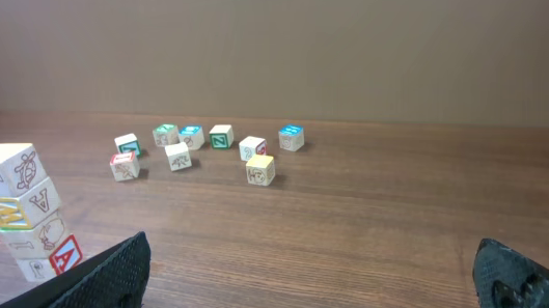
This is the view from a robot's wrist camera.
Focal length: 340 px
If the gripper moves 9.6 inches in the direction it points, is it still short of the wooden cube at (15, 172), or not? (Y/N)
N.
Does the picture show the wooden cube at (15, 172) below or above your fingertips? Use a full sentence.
The wooden cube at (15, 172) appears above the fingertips in the picture.
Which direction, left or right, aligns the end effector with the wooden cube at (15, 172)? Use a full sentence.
With the gripper as reference, the wooden cube at (15, 172) sits to the left.
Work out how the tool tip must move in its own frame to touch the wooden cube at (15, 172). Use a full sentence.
In the end effector's own frame, reaching the wooden cube at (15, 172) takes a move of 8.7 inches left, 2.4 inches down and 5.5 inches forward.
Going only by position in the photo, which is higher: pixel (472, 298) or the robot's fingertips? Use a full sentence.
In the photo, the robot's fingertips appear higher than pixel (472, 298).
